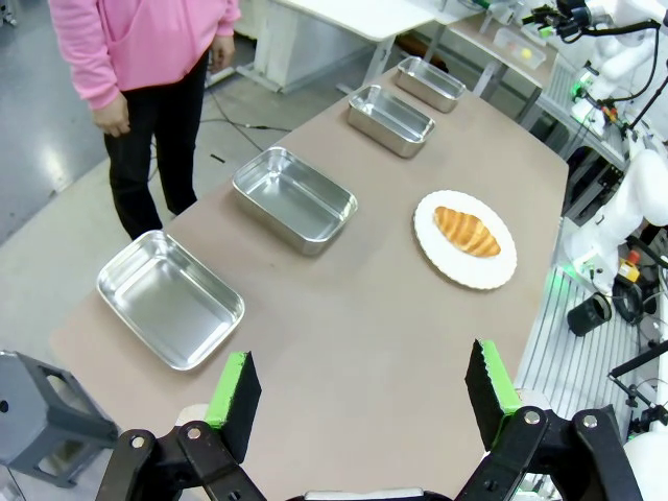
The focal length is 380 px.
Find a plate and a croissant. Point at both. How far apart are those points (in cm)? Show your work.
Plate: at (474, 271), depth ≈ 65.7 cm
Croissant: at (464, 230), depth ≈ 68.2 cm
Offset across the image ≈ 7.8 cm
Depth offset = 68.2 − 65.7 = 2.5 cm
Total distance = √(offset across the image² + depth offset²) = √(7.8² + 2.5²) = 8.2 cm
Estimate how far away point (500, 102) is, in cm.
310.1
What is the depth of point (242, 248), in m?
0.571
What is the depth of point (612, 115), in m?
1.506
